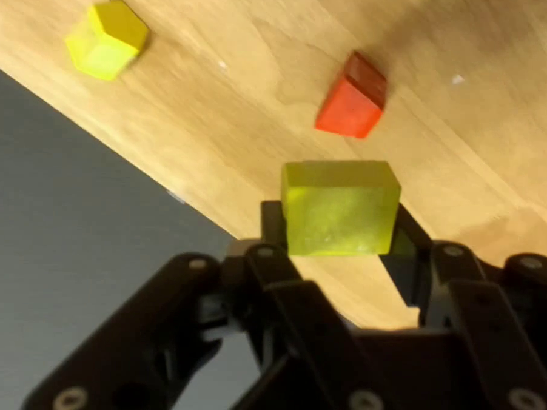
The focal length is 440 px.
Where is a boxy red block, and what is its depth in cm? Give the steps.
Location: (352, 108)
Edges: (340, 134), (373, 66)
Size in pixels = √((373 − 340)² + (134 − 66)²) = 76 px
Physical size ≈ 4.9 cm
Depth = focal length × physical size / size in pixels = 440 × 4.9 / 76 = 28.4 cm
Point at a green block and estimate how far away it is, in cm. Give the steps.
Location: (338, 193)
Edges: (282, 208), (397, 208)
Size in pixels = 397 − 282 = 115 px
Physical size ≈ 3.9 cm
Depth = focal length × physical size / size in pixels = 440 × 3.9 / 115 = 14.9 cm
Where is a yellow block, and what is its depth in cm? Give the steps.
Location: (107, 39)
Edges: (77, 68), (132, 11)
Size in pixels = √((132 − 77)² + (68 − 11)²) = 79 px
Physical size ≈ 5.4 cm
Depth = focal length × physical size / size in pixels = 440 × 5.4 / 79 = 30.1 cm
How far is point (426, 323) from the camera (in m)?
0.124
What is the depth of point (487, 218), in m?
0.346
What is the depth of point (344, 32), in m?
0.278
